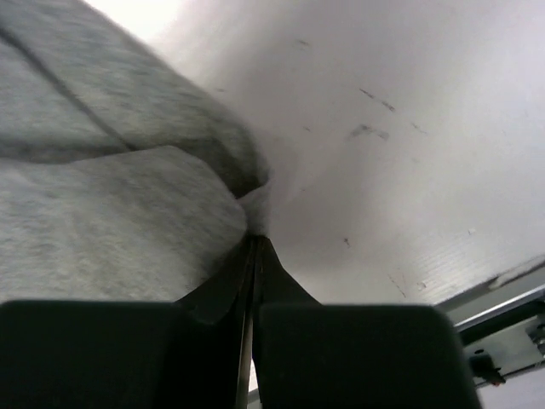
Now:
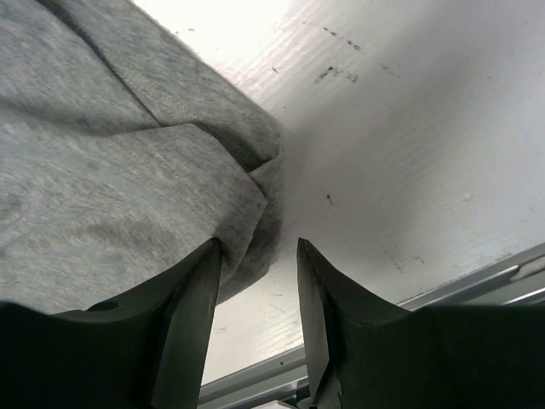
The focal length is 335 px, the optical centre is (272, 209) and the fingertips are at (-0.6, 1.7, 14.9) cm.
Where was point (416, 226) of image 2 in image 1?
[424, 258]
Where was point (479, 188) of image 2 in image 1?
[484, 223]
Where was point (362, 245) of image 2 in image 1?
[372, 278]
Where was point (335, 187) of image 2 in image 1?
[353, 232]
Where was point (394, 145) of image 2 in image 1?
[414, 193]
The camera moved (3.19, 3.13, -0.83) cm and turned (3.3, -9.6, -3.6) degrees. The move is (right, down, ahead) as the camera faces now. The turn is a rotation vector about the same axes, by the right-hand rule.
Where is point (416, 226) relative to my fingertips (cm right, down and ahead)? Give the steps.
Same point in image 1: (424, 258)
Lens distortion: small
Corrected for the turn = (424, 258) rotated by (-3.3, 9.6, 3.6) degrees = (496, 296)
Shift in x = 496 - 416 = 80 px
Pixels from centre = 496 - 272 = 224 px
Depth = (focal length * move right - pixels from centre * move ahead) / shift = (335 * 3.19 - 224 * (-0.83)) / 80 = (1068.65 - (-185.92)) / 80 = 1254.57 / 80 = 15.7 cm
Right of the camera = (x - centre x) * depth / focal length = (416 - 272) * 15.7 / 335 = 6.7 cm
Down from the camera = (y - centre y) * depth / focal length = (226 - 209) * 15.7 / 335 = 0.8 cm
Offset = (right, down, depth) - fingertips = (6.7, 0.8, 15.7) - (-0.6, 1.7, 14.9) = (7.3, -0.9, 0.8) cm
If I closed now, would that point be between the fingertips? no
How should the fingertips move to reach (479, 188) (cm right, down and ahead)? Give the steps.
Same point in image 1: (484, 223)
Lens distortion: small
Corrected for the turn = (484, 223) rotated by (-3.3, 9.6, 3.6) degrees = (572, 263)
Shift in x = 572 - 479 = 93 px
Pixels from centre = 572 - 272 = 300 px
Depth = (focal length * move right - pixels from centre * move ahead) / shift = (335 * 3.19 - 300 * (-0.83)) / 93 = (1068.65 - (-249)) / 93 = 1317.65 / 93 = 14.2 cm
Right of the camera = (x - centre x) * depth / focal length = (479 - 272) * 14.2 / 335 = 8.8 cm
Down from the camera = (y - centre y) * depth / focal length = (188 - 209) * 14.2 / 335 = -0.9 cm
Offset = (right, down, depth) - fingertips = (8.8, -0.9, 14.2) - (-0.6, 1.7, 14.9) = (9.4, -2.6, -0.7) cm
If I closed now, would that point be between the fingertips? no
